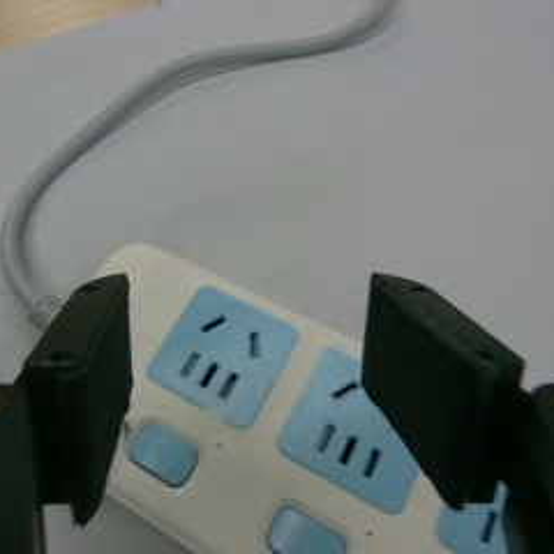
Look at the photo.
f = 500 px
Q: How wide does the hand have to open to take the blue switch at (162, 453)? (Unit: centimeters) Just the number.
A: 1.1
Q: Please compute the straight-line distance between the blue switch at (162, 453) and the power strip at (264, 467). (Unit: centimeters) Just the number.
A: 2.7
Q: What's the depth to the power strip at (264, 467)? (Unit: centimeters) Just the number.
A: 12.9
Q: Give me a length estimate for the blue switch at (162, 453). (Unit: centimeters) Just the number.
A: 1.7
